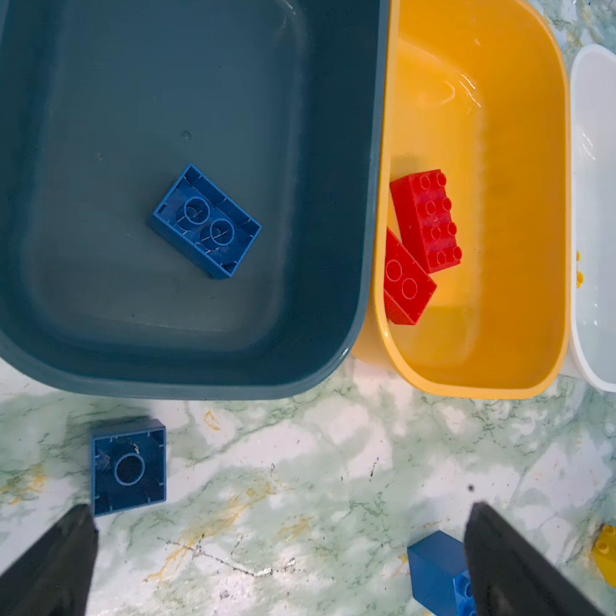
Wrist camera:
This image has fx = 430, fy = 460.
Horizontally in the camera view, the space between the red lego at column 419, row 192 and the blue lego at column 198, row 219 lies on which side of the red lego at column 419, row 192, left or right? left
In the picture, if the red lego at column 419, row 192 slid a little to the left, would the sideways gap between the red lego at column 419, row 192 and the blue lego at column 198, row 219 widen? no
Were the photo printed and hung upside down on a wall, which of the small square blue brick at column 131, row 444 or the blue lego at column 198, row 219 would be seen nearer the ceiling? the small square blue brick
